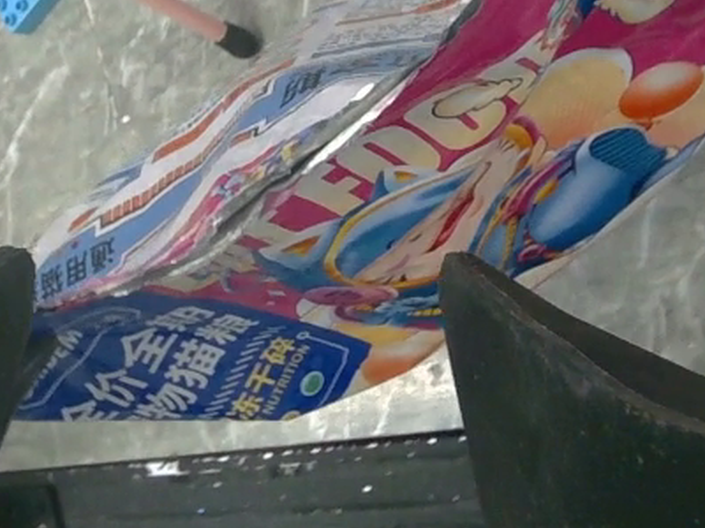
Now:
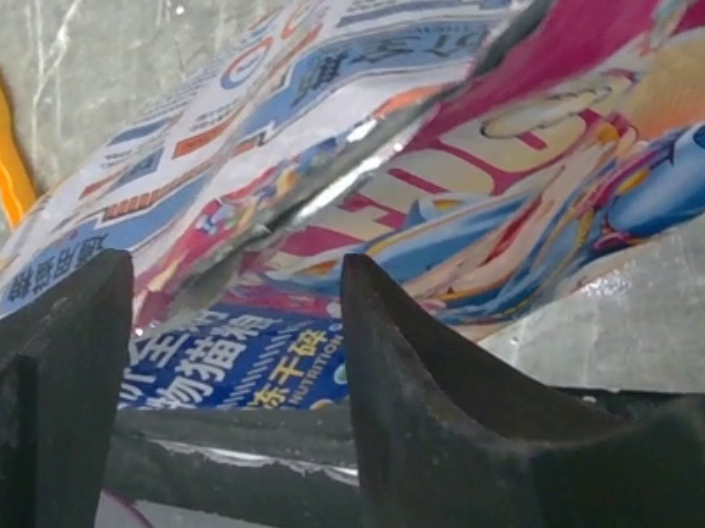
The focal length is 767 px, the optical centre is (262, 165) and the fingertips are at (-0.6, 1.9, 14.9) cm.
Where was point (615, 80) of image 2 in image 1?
[526, 71]
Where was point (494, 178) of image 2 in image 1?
[440, 155]
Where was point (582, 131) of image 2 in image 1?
[503, 115]
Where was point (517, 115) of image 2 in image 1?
[458, 97]
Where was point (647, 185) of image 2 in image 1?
[557, 195]
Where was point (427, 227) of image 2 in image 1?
[389, 200]
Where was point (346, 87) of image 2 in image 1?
[330, 87]
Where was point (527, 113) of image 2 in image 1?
[465, 96]
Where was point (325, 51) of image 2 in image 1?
[304, 70]
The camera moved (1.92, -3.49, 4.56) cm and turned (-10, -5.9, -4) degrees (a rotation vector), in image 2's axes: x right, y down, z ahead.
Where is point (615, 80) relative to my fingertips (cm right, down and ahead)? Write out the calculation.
Match in image 1: (526, 71)
Lens distortion: small
Corrected for the turn = (526, 71) rotated by (10, 5.9, 4) degrees = (641, -53)
Parallax in y = -53 − 80 = -133 px
Pixels from centre = -53 − 165 = -218 px
Depth = (focal length × move down − pixels from centre × move ahead) / parallax = (767 × (-3.49) − (-218) × 4.56) / (-133) = (-2676.83 − (-994.08)) / (-133) = -1682.75 / (-133) = 12.7 cm
Right of the camera = (x − centre x) × depth / focal length = (615 − 262) × 12.7 / 767 = 5.8 cm
Down from the camera = (y − centre y) × depth / focal length = (80 − 165) × 12.7 / 767 = -1.4 cm
Offset = (right, down, depth) − fingertips = (5.8, -1.4, 12.7) − (-0.6, 1.9, 14.9) = (6.4, -3.3, -2.2) cm
Is that point where the fingertips would close? no
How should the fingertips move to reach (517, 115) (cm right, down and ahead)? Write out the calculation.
Match in image 1: (458, 97)
Lens distortion: small
Corrected for the turn = (458, 97) rotated by (10, 5.9, 4) degrees = (562, -28)
Parallax in y = -28 − 115 = -143 px
Pixels from centre = -28 − 165 = -193 px
Depth = (focal length × move down − pixels from centre × move ahead) / parallax = (767 × (-3.49) − (-193) × 4.56) / (-143) = (-2676.83 − (-880.08)) / (-143) = -1796.75 / (-143) = 12.6 cm
Right of the camera = (x − centre x) × depth / focal length = (517 − 262) × 12.6 / 767 = 4.2 cm
Down from the camera = (y − centre y) × depth / focal length = (115 − 165) × 12.6 / 767 = -0.8 cm
Offset = (right, down, depth) − fingertips = (4.2, -0.8, 12.6) − (-0.6, 1.9, 14.9) = (4.8, -2.7, -2.3) cm
Is that point where the fingertips would close? no
